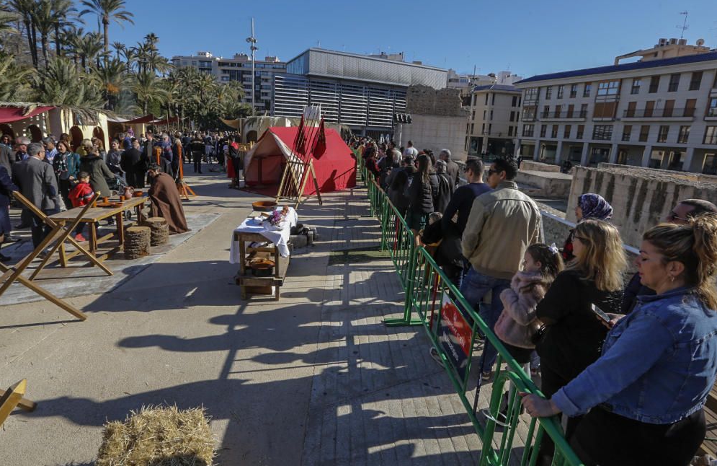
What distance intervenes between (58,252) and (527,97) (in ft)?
218

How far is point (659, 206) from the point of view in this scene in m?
11.5

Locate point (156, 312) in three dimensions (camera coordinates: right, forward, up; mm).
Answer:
(-2718, 5313, -1069)

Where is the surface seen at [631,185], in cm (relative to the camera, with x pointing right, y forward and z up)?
(871, 1260, 153)

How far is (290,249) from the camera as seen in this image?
303 inches

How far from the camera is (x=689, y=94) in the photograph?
1653 inches

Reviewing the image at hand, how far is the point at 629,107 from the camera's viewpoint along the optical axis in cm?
4776

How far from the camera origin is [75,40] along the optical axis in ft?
123

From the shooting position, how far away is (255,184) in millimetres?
15737

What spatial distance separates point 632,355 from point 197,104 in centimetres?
5662

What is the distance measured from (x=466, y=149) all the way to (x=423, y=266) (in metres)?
69.1

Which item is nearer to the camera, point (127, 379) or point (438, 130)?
point (127, 379)

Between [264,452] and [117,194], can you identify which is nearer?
[264,452]

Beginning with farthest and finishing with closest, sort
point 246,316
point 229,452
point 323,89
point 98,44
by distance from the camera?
point 323,89 → point 98,44 → point 246,316 → point 229,452

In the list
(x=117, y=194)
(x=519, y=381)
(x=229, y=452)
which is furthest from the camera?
(x=117, y=194)

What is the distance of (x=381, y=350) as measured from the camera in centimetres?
454

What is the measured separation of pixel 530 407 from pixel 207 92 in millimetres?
61070

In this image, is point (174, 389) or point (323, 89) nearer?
point (174, 389)

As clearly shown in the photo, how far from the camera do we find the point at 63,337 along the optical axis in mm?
4607

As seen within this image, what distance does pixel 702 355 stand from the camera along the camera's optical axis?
1530 mm

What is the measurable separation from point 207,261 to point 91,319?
8.11 feet

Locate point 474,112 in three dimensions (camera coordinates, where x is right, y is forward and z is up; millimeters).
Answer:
(20703, 70457, 21526)

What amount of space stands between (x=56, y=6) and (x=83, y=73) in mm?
10206
